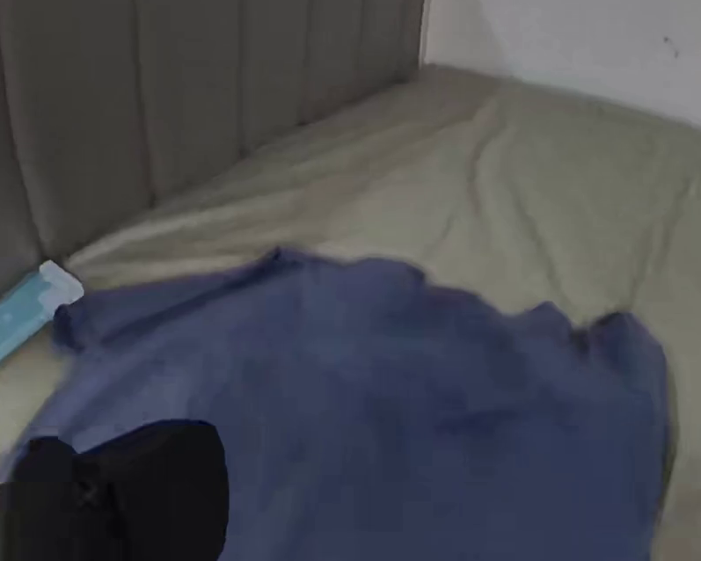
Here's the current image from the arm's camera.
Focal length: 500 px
Looking at this photo, what's the depth of the spot at (628,182) (mm)? -> 656
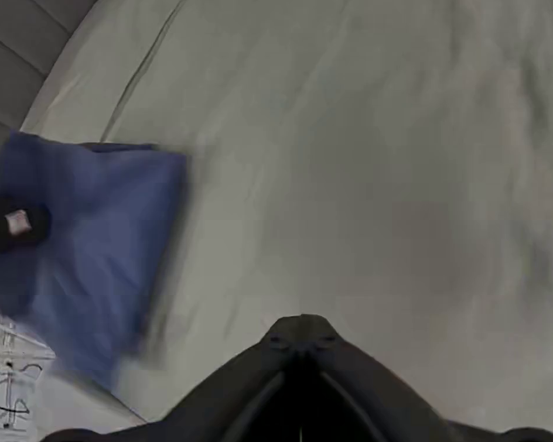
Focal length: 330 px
Looking at this photo, what's the depth of the spot at (388,3) (mm)? -> 218
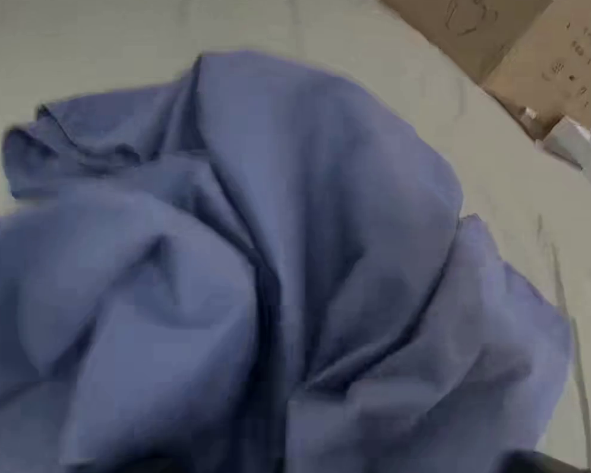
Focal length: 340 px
Looking at this photo, what's the depth of the spot at (557,232) (mm)? -> 324
